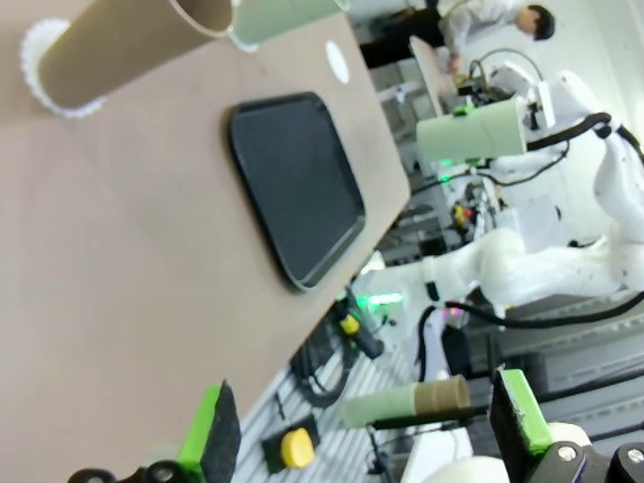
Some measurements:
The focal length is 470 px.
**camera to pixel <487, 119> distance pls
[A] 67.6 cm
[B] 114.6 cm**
A

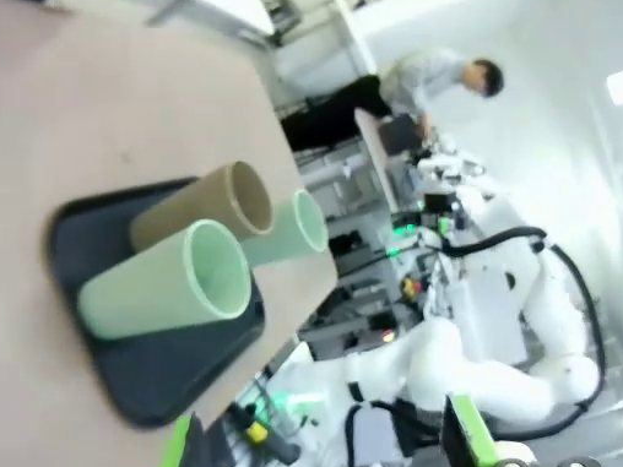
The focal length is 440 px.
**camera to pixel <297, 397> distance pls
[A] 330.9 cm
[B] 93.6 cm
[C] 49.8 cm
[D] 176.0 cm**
B

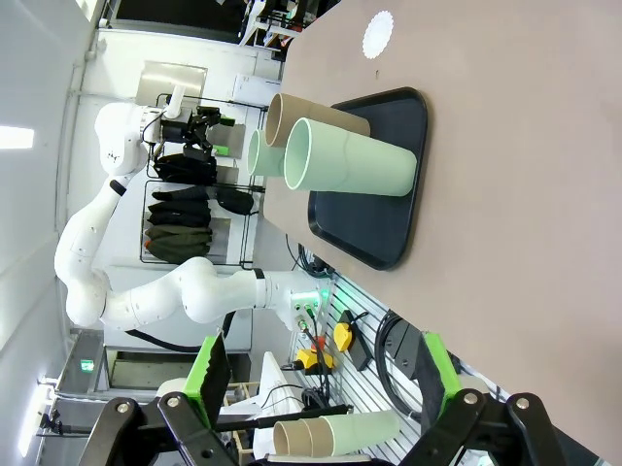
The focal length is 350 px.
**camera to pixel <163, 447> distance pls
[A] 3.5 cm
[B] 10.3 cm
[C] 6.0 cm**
B

